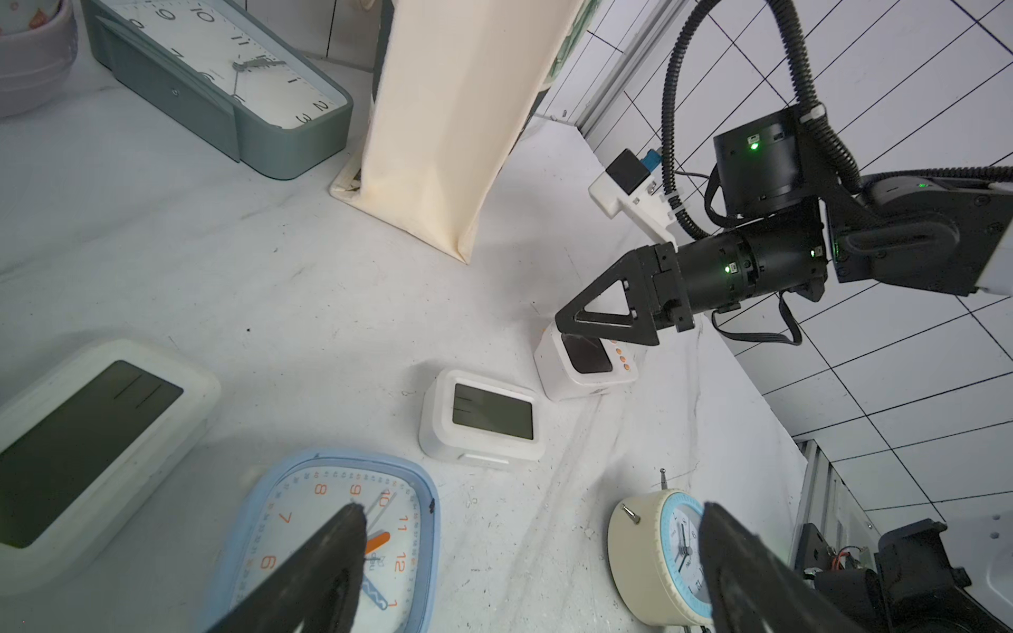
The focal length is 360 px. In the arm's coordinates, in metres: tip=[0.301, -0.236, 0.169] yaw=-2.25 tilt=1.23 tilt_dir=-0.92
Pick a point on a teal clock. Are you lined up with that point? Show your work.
Teal clock: at (191, 54)
Spot straight below the gripper: (385, 570)
Gap right in the image: about -0.206 m
Gap up in the image: about 0.268 m
Image right, in the arm's axes = (cos(yaw), sin(yaw)) = (cos(-2.25), sin(-2.25)) = (-0.628, -0.778)
Image up, in the arm's axes = (-sin(yaw), cos(yaw)) = (0.778, -0.628)
Move = gap right * image right + gap up * image up = -0.206 * (-0.628, -0.778) + 0.268 * (0.778, -0.628) = (0.338, -0.008) m
Goal = tip + move = (0.301, -0.236) + (0.338, -0.008) = (0.639, -0.244) m
Distance to move = sqrt(0.338^2 + (-0.008)^2) = 0.338 m
Lined up (within 0.02 m)? 0.338 >= 0.02, so no
